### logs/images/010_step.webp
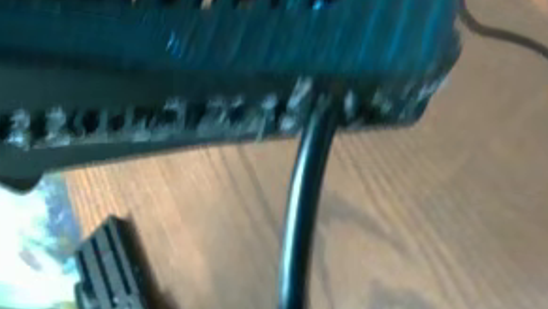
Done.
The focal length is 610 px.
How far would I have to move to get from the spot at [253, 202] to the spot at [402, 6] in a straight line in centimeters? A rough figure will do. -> Looks like 45 cm.
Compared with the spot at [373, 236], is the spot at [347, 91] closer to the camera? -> yep
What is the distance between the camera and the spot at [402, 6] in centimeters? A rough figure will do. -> It's about 8 cm away.
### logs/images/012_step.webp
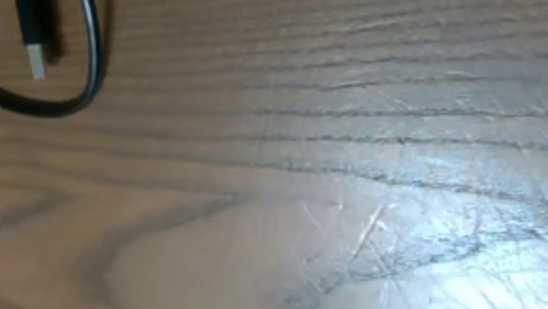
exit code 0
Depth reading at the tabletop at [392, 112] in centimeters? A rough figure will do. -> Depth: 18 cm.
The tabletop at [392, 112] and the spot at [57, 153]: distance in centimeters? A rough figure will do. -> It comes to 14 cm.
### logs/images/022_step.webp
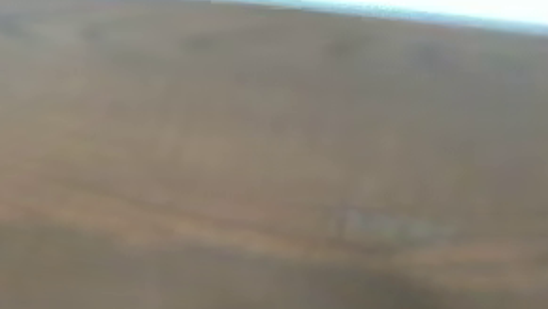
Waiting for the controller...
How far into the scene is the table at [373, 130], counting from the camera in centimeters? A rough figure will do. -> Depth: 51 cm.
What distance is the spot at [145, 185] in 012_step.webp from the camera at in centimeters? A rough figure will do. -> It's roughly 23 cm from the lens.
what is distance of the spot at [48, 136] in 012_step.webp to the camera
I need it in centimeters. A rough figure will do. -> The camera is 24 cm from the spot at [48, 136] in 012_step.webp.
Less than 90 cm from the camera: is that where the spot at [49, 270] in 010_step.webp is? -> nope
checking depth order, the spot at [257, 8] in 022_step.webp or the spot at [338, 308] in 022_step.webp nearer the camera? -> The spot at [338, 308] in 022_step.webp, by the look of it.
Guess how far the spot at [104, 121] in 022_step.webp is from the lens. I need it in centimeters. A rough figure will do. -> The spot at [104, 121] in 022_step.webp sits about 49 cm away.
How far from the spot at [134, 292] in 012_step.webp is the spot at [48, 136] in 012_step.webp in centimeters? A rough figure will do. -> Best guess: 7 cm.
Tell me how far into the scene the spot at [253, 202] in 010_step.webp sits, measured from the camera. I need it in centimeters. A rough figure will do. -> Maybe 53 cm.
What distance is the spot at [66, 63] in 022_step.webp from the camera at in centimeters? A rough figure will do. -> Approximately 55 cm.
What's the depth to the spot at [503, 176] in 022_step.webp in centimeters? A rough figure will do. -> The camera is 48 cm from the spot at [503, 176] in 022_step.webp.
